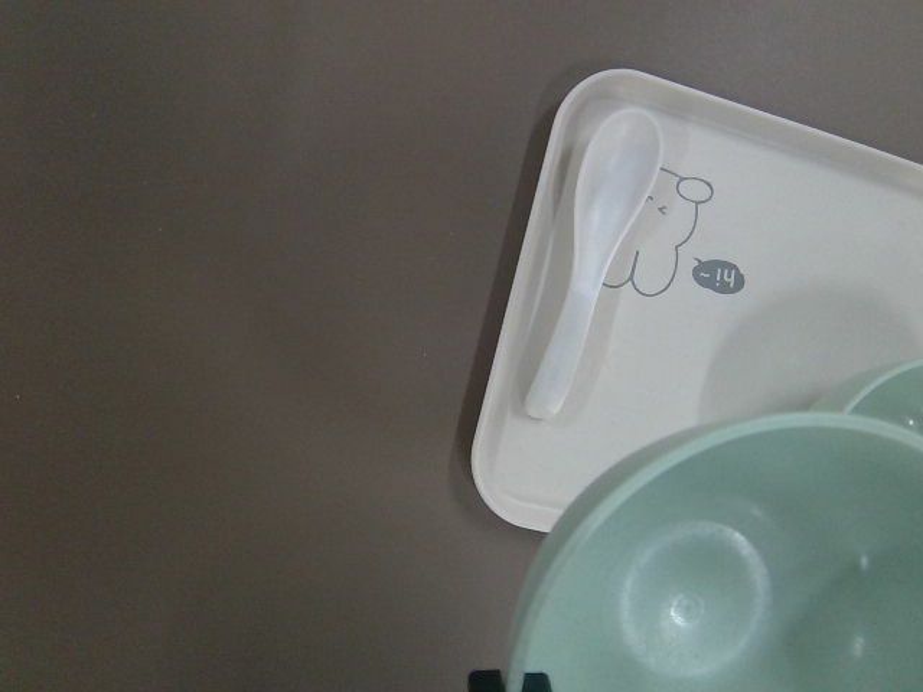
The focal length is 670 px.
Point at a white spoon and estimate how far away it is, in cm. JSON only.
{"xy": [623, 154], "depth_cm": 30.9}
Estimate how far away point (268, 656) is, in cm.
31.7
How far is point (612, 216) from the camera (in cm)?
31.5
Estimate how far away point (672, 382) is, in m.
0.336
